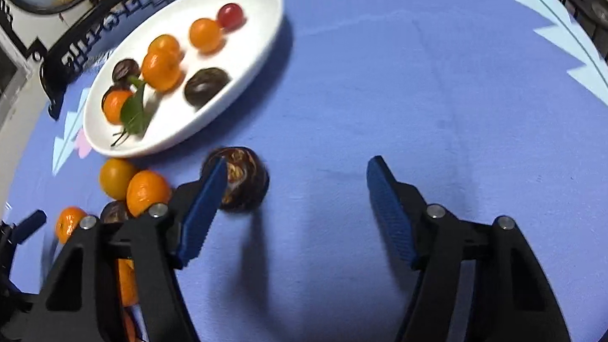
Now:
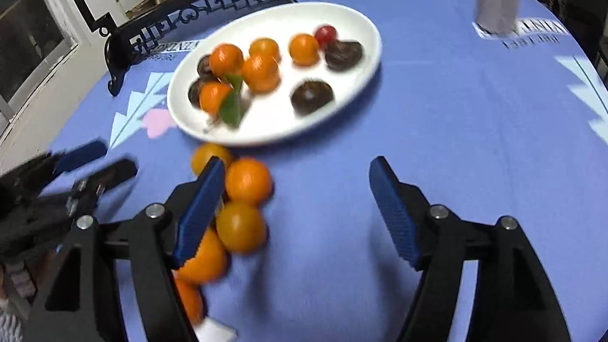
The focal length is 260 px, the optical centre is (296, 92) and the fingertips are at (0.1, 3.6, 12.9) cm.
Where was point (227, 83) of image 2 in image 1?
[133, 89]
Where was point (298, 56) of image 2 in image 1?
[197, 44]
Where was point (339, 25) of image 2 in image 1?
[244, 1]
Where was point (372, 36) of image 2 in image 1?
[275, 4]
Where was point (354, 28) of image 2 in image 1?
[258, 0]
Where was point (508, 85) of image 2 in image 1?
[454, 35]
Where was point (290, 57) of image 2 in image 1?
[193, 47]
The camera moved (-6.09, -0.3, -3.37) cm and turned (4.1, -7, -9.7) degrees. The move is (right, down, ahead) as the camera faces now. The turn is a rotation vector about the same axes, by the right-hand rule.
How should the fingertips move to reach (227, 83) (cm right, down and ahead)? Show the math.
Same point in image 1: (133, 89)
Lens distortion: too large to triangulate
Depth by eye ≈ 26.4 cm
Right of the camera ≈ -7.2 cm
Down from the camera ≈ -1.0 cm
Offset = (right, down, depth) − fingertips = (-7.2, -1.0, 26.4) − (0.1, 3.6, 12.9) = (-7.3, -4.6, 13.5) cm
If I closed now, would that point be between the fingertips? no
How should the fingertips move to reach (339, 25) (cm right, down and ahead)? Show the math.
Same point in image 1: (244, 1)
Lens distortion: small
Without the rotation = (244, 1) rotated by (-4.1, 7, 9.7) degrees = (291, 18)
Disparity in x = 291 − 339 = -48 px
Pixels from centre = 291 − 296 = -5 px
Depth = (focal length × move right − pixels from centre × move ahead) ÷ disparity = (260 × (-6.09) − (-5) × (-3.37)) ÷ (-48) = (-1583.4 − 16.85) ÷ (-48) = -1600.25 ÷ (-48) = 33.3 cm
Right of the camera ≈ 5.8 cm
Down from the camera ≈ -8.8 cm
Offset = (right, down, depth) − fingertips = (5.8, -8.8, 33.3) − (0.1, 3.6, 12.9) = (5.7, -12.4, 20.4) cm
If I closed now, would that point be between the fingertips? no
